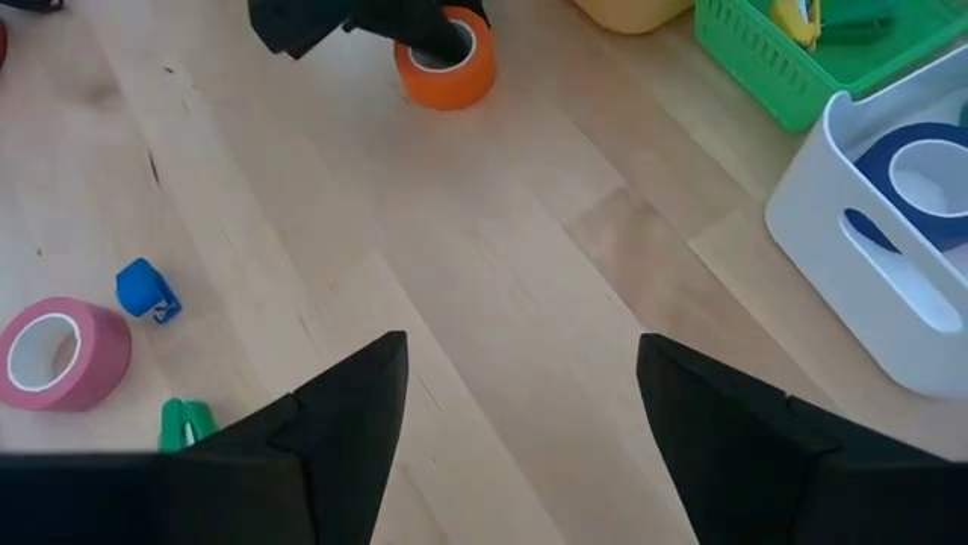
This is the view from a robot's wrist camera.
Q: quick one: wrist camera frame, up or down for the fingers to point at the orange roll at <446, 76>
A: up
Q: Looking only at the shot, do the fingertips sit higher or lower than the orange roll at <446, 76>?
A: lower
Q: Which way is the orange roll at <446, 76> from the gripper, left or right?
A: left
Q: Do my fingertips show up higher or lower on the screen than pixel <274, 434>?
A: higher
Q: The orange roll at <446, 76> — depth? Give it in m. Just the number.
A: 0.291
